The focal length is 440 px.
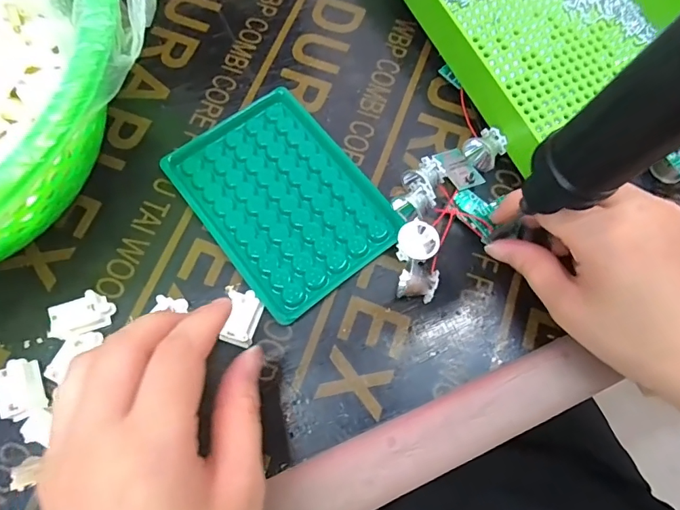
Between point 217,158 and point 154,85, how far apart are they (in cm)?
7.3

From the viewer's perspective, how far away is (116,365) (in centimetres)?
16.0

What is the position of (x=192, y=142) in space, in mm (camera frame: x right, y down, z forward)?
(-93, -71, 279)

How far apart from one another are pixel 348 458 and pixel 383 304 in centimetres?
8.3

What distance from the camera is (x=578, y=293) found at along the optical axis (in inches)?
8.30

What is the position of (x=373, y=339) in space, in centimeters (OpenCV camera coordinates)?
(1.9, 4.7, 24.7)

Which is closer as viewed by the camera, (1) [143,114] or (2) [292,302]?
(2) [292,302]

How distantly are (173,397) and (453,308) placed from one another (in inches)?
6.30

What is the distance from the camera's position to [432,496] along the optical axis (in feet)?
1.005

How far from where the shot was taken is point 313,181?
0.274 m

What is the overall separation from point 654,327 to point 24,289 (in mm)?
320

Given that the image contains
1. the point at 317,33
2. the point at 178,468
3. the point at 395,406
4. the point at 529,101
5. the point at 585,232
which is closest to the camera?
the point at 178,468

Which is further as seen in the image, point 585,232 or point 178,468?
point 585,232

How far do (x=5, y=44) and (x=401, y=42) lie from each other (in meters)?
0.233

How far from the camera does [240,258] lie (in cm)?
25.4

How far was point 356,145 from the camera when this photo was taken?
286mm

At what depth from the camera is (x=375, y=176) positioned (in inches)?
10.93

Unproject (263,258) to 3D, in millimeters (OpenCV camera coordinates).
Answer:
(-44, 2, 255)

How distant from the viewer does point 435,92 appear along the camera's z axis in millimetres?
299

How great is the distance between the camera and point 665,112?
142 mm

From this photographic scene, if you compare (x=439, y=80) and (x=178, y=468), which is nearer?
(x=178, y=468)

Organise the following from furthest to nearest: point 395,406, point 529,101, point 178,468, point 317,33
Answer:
point 317,33, point 529,101, point 395,406, point 178,468

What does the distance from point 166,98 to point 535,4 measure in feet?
0.856
